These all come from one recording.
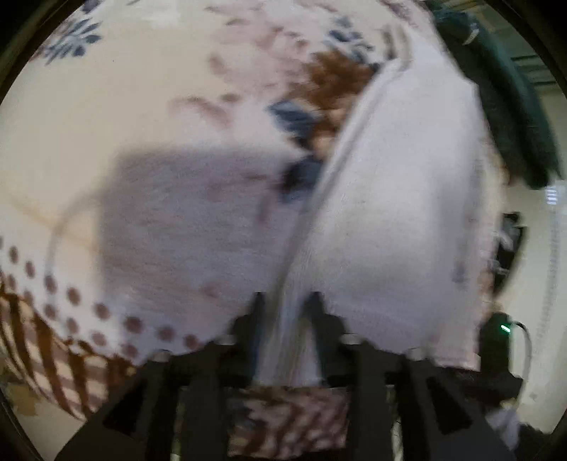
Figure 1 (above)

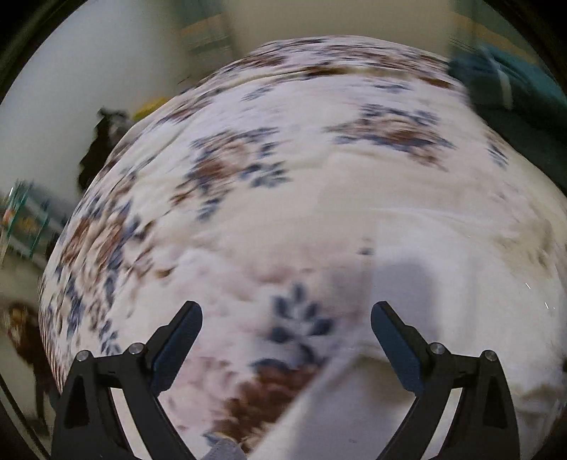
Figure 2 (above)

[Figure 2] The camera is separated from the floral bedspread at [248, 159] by 330 mm.
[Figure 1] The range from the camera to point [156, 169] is 81 mm.
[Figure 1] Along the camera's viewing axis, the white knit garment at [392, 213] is 138 mm out.
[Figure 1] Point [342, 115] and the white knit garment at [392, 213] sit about 75 mm from each other.
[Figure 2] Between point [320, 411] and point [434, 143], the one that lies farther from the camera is point [434, 143].
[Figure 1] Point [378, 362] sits 64 mm from the camera.
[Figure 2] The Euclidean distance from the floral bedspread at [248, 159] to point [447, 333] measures 362 mm.
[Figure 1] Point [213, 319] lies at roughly 98 mm from the camera.
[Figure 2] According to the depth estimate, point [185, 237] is 277 mm from the camera.
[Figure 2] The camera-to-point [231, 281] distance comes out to 235 mm.
